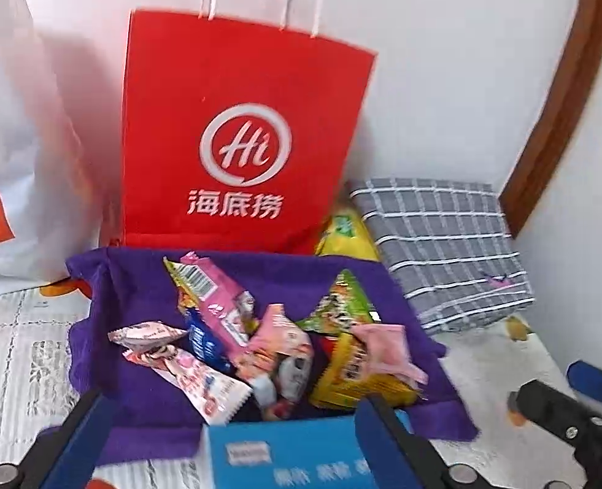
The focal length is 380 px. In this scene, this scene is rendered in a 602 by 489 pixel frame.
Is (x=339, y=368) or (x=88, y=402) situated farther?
(x=339, y=368)

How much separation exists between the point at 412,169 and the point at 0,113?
54.2 centimetres

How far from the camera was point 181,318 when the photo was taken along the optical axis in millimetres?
344

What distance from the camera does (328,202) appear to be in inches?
16.61

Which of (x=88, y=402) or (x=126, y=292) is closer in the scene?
(x=88, y=402)

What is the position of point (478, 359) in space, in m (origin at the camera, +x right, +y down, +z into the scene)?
(0.235, 0.138, 0.435)

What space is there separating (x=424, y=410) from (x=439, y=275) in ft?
0.746

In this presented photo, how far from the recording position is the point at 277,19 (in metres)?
0.374

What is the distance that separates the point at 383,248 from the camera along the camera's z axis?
1.536 feet

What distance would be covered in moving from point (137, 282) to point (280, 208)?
0.549 feet

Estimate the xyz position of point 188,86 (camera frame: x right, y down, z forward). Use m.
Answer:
(-0.089, -0.136, 0.289)

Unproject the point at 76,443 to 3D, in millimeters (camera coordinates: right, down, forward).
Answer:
(-53, 48, 70)

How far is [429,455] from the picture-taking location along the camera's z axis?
79 millimetres

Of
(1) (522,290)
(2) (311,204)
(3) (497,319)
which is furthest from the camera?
(1) (522,290)

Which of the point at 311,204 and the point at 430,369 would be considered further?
the point at 311,204

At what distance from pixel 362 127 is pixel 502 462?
17.58 inches

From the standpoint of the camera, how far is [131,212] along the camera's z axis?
13.56 inches

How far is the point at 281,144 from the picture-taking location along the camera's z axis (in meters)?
0.354

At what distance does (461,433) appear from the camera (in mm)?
319

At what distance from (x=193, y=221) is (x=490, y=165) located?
21.81 inches

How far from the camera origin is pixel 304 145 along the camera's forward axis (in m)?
0.364

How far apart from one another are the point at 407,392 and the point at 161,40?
345mm

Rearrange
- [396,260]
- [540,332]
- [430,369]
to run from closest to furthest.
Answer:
[430,369]
[396,260]
[540,332]
